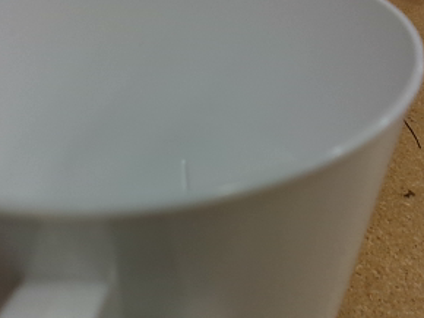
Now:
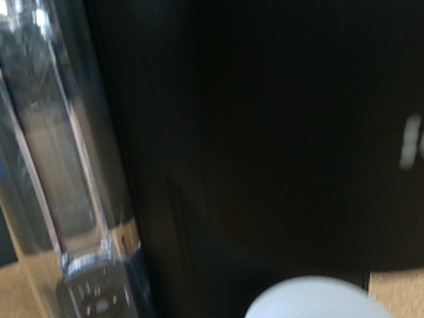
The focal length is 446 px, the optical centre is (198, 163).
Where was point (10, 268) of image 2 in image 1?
out of view
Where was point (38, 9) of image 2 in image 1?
out of view
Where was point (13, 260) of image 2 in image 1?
out of view
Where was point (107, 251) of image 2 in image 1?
out of view
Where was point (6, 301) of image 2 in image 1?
out of view
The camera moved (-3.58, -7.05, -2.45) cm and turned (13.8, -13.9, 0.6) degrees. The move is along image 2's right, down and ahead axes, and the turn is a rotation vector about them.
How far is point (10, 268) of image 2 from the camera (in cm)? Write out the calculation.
Match in image 1: out of view, so can't triangulate
Depth by eye ≈ 47.9 cm
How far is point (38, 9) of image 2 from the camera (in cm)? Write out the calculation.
Match in image 1: out of view, so can't triangulate
Depth by eye ≈ 19.4 cm
